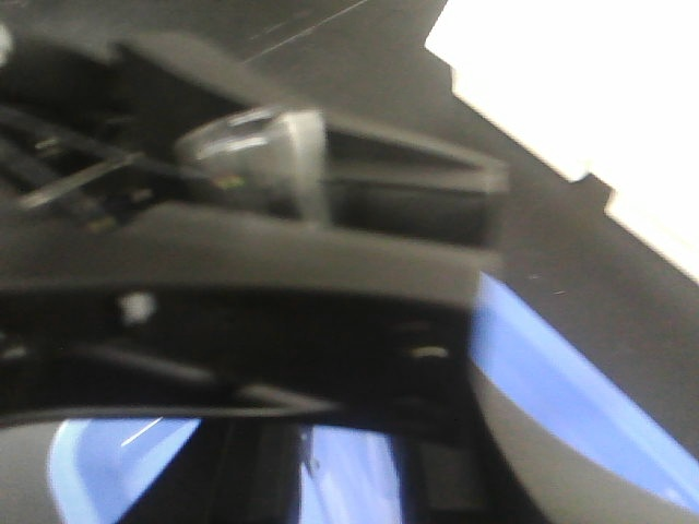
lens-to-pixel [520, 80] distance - 16 in.
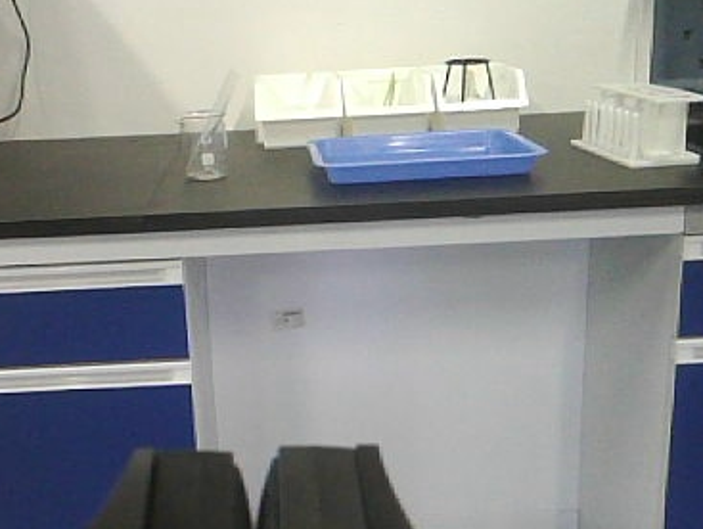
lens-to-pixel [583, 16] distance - 75 in.
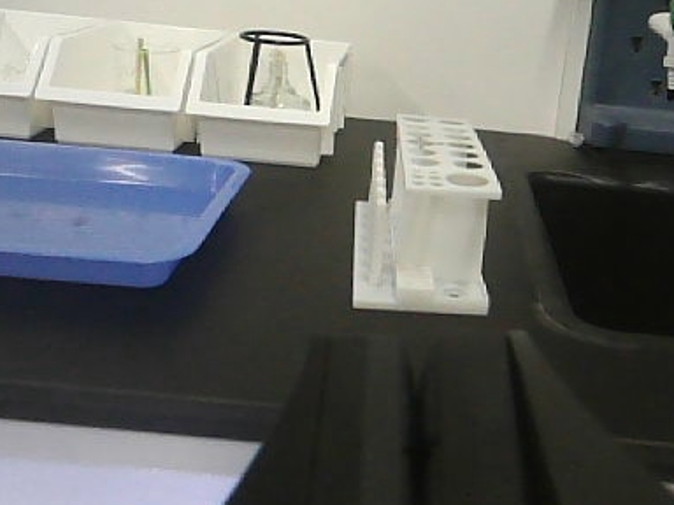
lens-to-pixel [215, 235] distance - 29 in.
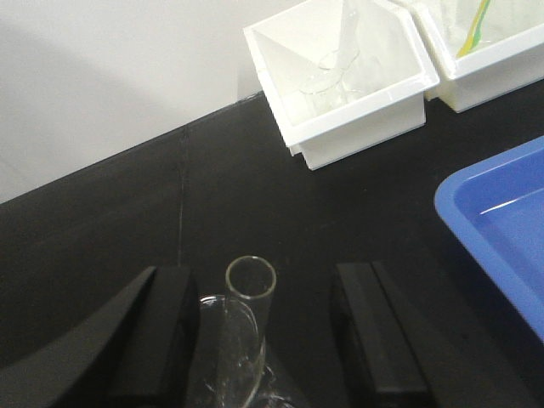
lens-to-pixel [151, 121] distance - 27 in.
